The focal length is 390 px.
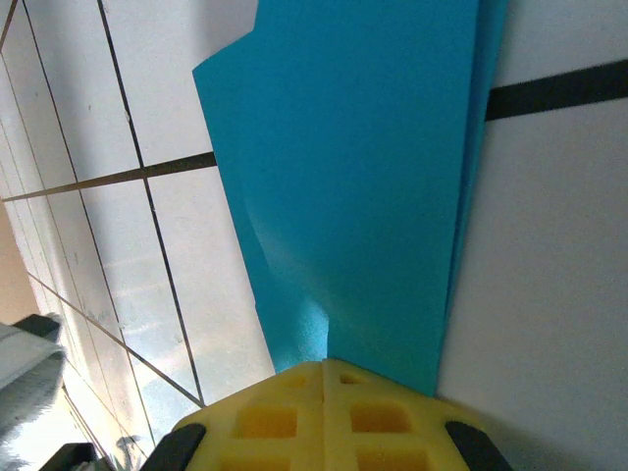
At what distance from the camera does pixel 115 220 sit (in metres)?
0.183

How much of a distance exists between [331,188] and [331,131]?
10mm

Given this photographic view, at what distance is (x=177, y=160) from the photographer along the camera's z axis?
120 millimetres

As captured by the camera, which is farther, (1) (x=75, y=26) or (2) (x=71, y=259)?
(2) (x=71, y=259)

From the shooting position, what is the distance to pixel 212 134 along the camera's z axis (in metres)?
0.101

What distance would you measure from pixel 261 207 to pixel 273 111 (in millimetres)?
22

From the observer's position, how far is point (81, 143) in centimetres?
18.8

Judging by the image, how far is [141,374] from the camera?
8.91 inches

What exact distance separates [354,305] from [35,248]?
44.7 centimetres

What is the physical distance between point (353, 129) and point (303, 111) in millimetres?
12

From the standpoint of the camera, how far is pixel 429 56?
0.179ft

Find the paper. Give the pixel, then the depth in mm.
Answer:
(363, 167), 66 mm

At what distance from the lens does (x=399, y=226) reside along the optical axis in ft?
0.211

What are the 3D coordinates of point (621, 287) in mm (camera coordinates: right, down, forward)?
(37, 6, 47)

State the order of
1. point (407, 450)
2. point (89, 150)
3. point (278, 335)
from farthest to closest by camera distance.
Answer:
point (89, 150), point (278, 335), point (407, 450)

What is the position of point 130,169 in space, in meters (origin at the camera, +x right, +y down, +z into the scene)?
(-0.072, -0.028, 0.152)

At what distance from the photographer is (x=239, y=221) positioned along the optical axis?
0.333 ft

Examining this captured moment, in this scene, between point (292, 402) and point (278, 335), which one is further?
point (278, 335)
